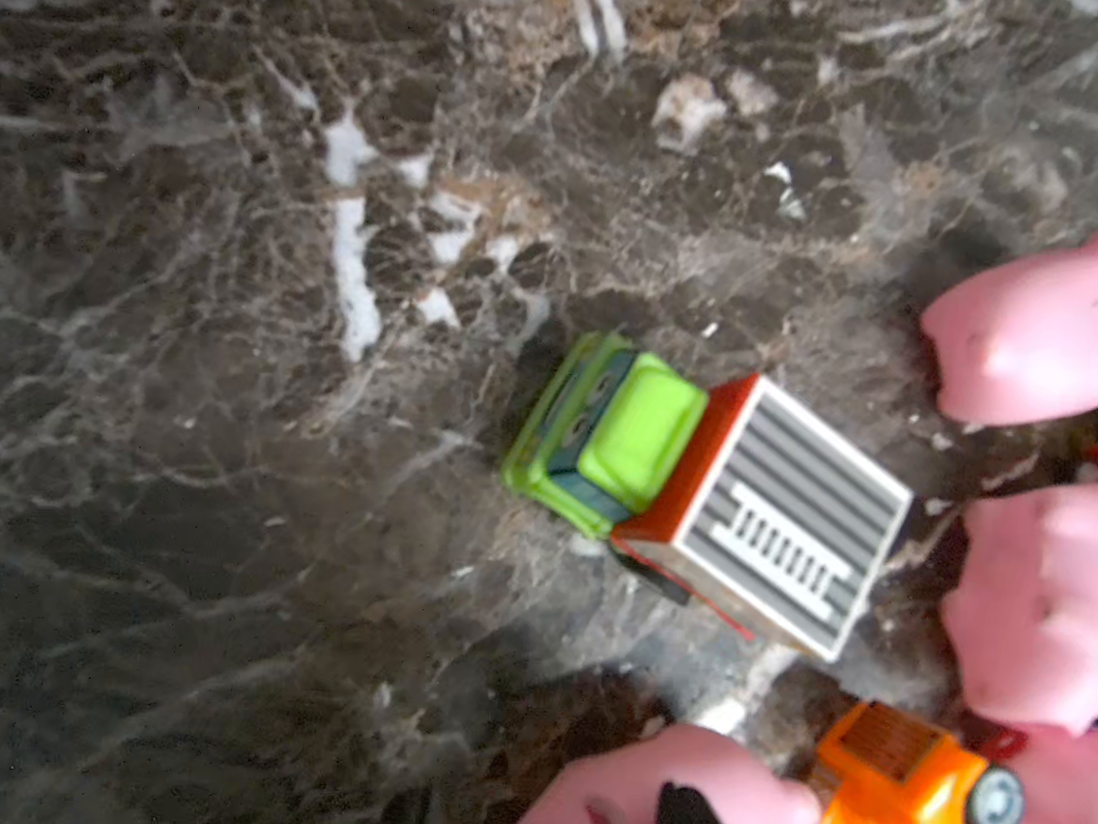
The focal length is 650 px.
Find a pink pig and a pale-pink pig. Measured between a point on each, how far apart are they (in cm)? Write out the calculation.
Pink pig: at (1044, 333), depth ~ 11.9 cm
Pale-pink pig: at (1051, 611), depth ~ 11.3 cm
Difference in the image plane ~ 4.6 cm
Depth difference = 11.9 - 11.3 = 0.6 cm
Total distance = sqrt(difference in the image plane**2 + depth difference**2) = sqrt(4.6**2 + 0.6**2) = 4.6 cm
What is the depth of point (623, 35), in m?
0.127
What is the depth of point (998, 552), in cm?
12.7
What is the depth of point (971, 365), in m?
0.123
